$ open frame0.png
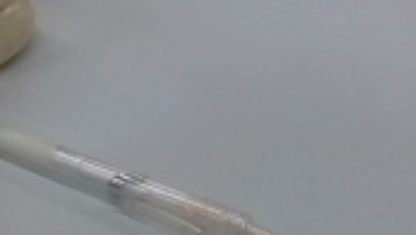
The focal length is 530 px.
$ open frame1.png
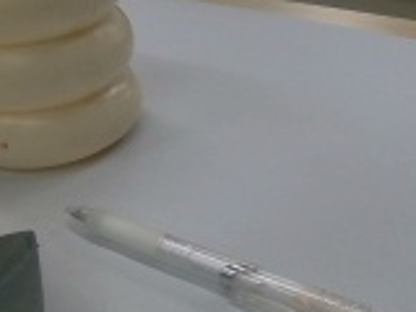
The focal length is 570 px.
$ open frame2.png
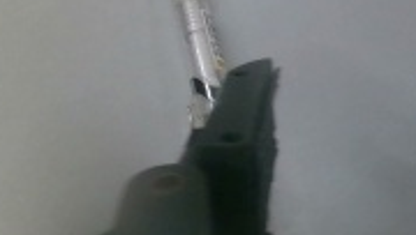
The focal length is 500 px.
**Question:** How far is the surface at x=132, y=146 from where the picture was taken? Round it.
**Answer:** 16 centimetres

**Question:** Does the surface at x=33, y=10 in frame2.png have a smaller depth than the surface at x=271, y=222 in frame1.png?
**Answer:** Yes

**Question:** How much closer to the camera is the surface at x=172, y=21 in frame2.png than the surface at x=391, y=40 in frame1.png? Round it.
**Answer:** 23 centimetres

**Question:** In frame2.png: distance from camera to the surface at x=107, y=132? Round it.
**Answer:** 17 centimetres

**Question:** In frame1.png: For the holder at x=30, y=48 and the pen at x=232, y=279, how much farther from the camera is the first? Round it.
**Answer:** 5 centimetres

